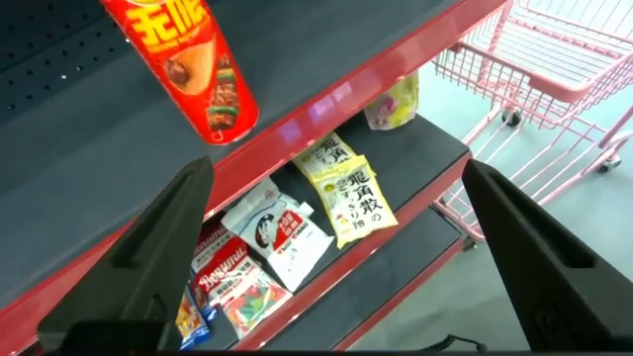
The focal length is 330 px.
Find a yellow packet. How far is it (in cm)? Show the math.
Pixel: (359, 202)
Edges: (326, 211), (379, 188)
Apparent span = √((379 − 326)² + (211 − 188)²) = 58 px
Real span ≈ 12.4 cm
Distance from the camera = focal length × real span ÷ apparent span = 330 × 12.4 ÷ 58 = 70.6 cm
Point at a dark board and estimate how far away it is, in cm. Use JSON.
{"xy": [89, 169], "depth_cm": 35.6}
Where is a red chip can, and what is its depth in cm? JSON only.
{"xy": [194, 73], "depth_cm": 25.6}
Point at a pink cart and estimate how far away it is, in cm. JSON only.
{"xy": [540, 81], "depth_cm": 55.7}
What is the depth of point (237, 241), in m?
0.690
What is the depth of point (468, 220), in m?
1.106
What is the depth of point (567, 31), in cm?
83.4
